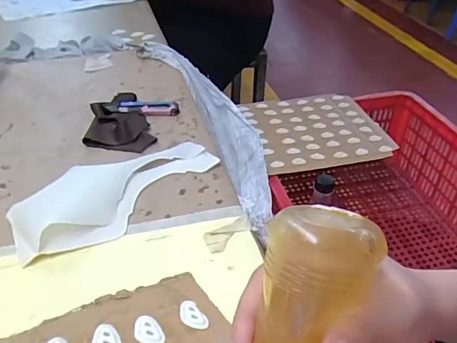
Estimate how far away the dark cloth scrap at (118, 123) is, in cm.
52.2
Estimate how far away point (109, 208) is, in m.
0.420
